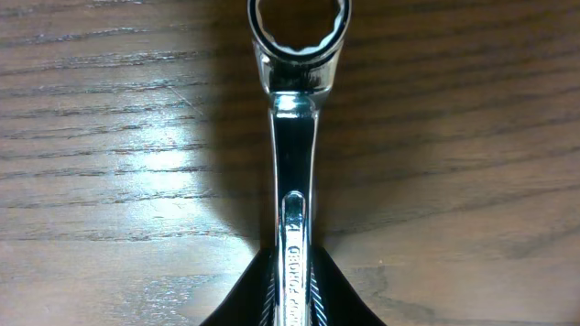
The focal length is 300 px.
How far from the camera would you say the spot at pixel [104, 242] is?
Maybe 4 inches.

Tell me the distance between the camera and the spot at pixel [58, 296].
Somewhere near 4 inches.

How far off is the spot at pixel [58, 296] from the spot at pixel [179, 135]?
It comes to 3 inches.

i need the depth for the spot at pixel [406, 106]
It's about 3 inches away.

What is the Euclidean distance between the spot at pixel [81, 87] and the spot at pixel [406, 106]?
That's roughly 3 inches.

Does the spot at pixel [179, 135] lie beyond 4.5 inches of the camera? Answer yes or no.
No

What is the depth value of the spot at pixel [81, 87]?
The depth is 3 inches.

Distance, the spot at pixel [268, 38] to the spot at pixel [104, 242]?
About 3 inches.

